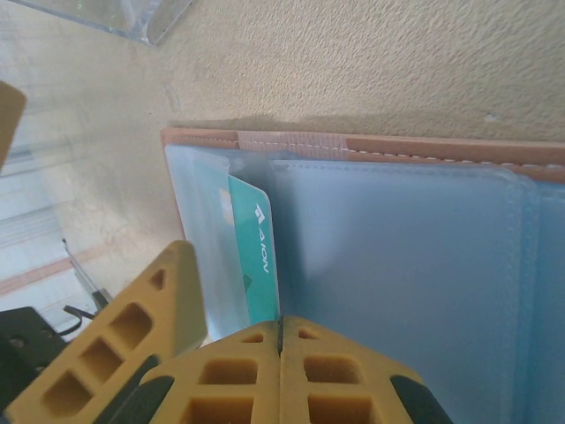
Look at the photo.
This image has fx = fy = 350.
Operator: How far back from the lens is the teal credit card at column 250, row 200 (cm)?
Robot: 10
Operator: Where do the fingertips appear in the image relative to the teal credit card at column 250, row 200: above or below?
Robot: below
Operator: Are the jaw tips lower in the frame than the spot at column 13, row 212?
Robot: yes
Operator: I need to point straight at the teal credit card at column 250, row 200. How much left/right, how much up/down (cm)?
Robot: left by 1, up by 3
